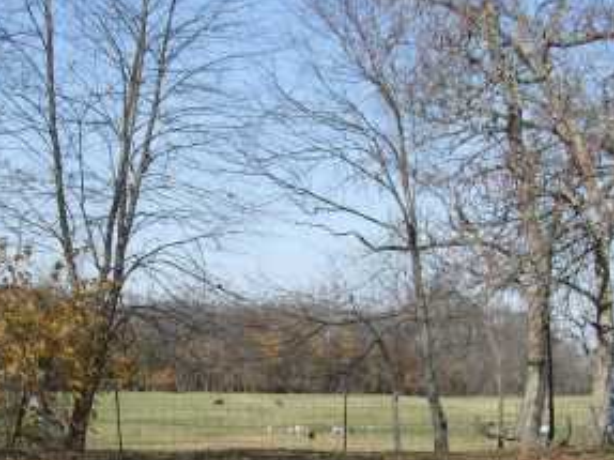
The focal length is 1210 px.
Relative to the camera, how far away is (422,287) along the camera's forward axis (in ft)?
74.1

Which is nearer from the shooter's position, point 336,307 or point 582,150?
point 582,150

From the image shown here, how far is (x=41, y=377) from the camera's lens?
18.8 meters

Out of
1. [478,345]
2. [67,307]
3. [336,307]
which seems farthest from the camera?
[478,345]

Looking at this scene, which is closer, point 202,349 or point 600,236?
point 600,236

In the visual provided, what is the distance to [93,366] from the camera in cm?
1921

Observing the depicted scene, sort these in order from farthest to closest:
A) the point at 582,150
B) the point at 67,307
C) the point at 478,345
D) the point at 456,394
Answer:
the point at 456,394
the point at 478,345
the point at 67,307
the point at 582,150

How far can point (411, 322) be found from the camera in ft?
79.1

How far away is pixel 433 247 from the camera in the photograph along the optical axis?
17806mm

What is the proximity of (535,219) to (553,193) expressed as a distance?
401 millimetres

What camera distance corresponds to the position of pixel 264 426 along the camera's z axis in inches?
1326

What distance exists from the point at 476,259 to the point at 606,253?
5.56 feet

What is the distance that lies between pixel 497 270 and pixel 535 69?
2.65 meters

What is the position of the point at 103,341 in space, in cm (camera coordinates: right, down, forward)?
(-326, 179, 1939)

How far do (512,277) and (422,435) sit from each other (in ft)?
82.5

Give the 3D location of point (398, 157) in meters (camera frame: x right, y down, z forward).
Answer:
(1.72, -1.35, 22.68)

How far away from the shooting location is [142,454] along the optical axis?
15.4 metres

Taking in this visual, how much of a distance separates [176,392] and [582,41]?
678 inches

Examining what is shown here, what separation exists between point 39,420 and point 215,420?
42.5 ft

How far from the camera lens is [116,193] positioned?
68.8ft

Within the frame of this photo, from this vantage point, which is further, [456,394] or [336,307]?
[456,394]

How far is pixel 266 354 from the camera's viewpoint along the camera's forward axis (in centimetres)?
2442

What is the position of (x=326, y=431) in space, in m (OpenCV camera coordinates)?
(0.56, 5.87, 35.12)
